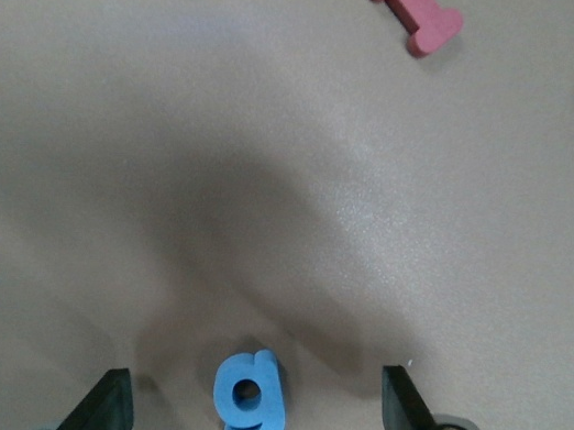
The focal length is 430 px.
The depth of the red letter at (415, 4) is 14 cm.
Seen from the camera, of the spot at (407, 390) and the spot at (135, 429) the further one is the spot at (135, 429).
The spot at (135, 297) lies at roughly 15 cm from the camera.
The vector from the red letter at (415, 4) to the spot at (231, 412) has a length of 15 cm.
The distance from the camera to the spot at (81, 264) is 15 cm.
